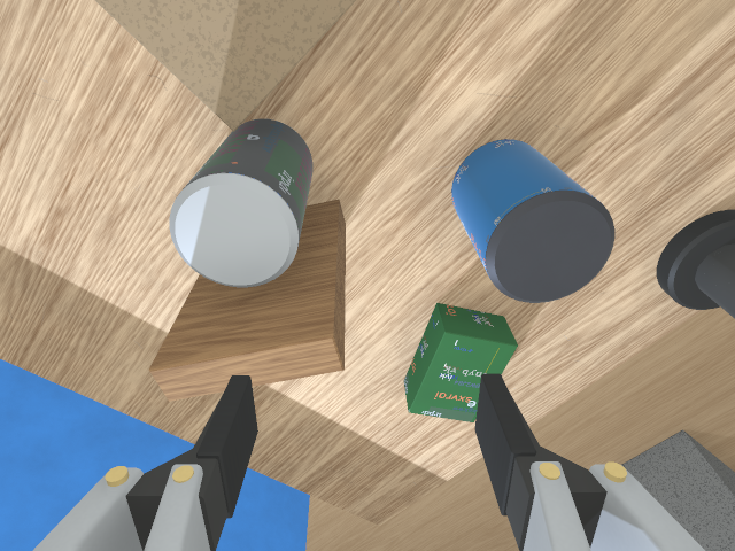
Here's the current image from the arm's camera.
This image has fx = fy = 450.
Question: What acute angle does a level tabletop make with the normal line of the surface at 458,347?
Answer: 90°

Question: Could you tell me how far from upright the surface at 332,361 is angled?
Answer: 89°

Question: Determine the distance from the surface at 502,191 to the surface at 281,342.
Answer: 15.5 centimeters

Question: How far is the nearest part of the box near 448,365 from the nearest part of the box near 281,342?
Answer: 11.3 centimeters

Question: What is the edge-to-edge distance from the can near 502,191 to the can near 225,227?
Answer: 10.6 centimeters

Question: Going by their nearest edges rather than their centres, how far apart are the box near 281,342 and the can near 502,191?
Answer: 8.6 centimeters

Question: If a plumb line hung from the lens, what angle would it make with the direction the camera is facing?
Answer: 32°

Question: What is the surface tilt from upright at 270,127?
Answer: 0°

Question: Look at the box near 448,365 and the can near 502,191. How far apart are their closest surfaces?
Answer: 8.0 centimeters

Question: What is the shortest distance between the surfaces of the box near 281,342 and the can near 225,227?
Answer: 0.6 centimeters

